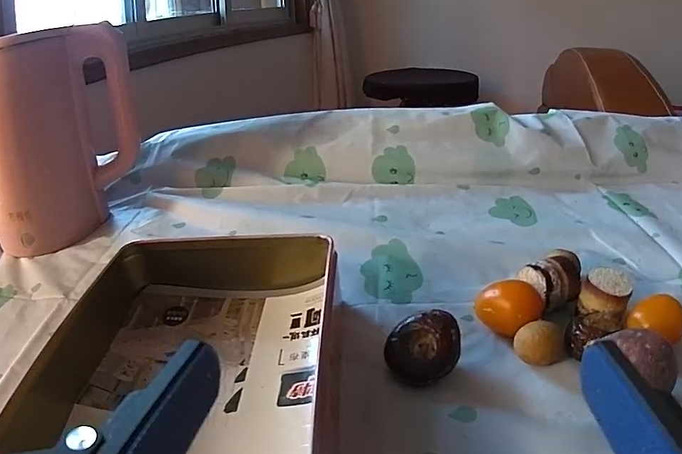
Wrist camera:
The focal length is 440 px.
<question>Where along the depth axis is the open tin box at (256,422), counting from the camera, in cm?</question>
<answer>18.9 cm</answer>
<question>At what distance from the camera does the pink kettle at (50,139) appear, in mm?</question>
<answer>311 mm</answer>
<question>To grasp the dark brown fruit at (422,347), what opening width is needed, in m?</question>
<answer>0.042 m</answer>
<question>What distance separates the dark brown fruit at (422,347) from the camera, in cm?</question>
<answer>21.4 cm</answer>
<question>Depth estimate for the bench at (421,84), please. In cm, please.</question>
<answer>204.2 cm</answer>
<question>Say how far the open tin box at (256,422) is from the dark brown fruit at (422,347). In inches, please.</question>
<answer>3.6 in</answer>
